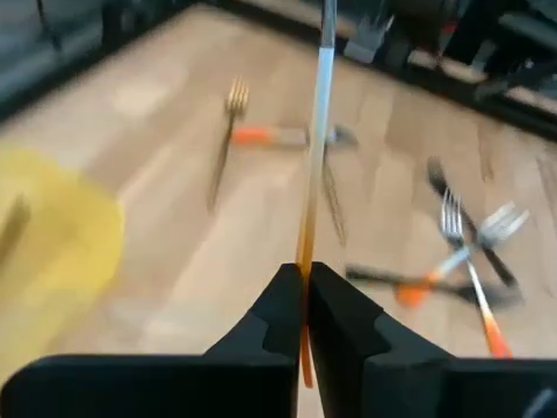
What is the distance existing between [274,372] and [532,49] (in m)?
1.043

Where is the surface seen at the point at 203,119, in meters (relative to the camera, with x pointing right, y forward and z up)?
(-0.092, 0.459, 0.110)

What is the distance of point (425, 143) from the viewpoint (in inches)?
21.20

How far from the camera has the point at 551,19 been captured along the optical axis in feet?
2.789

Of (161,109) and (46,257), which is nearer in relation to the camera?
(46,257)

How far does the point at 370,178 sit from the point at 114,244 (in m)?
0.303

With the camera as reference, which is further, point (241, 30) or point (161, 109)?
point (241, 30)

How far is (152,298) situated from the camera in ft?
0.960

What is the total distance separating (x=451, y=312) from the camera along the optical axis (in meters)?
0.354

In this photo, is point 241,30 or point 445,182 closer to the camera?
point 445,182

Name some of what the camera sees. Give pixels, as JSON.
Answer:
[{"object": "silver utensil", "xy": [324, 105]}]

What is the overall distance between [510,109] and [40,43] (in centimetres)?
237.6

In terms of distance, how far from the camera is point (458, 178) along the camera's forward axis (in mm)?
504

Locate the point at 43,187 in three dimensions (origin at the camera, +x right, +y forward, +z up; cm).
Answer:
(-18.8, 29.3, 1.7)

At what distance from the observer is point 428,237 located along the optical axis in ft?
1.357

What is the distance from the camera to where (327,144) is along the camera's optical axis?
48.2 centimetres

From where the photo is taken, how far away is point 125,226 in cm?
33.0

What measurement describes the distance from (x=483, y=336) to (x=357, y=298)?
0.329m
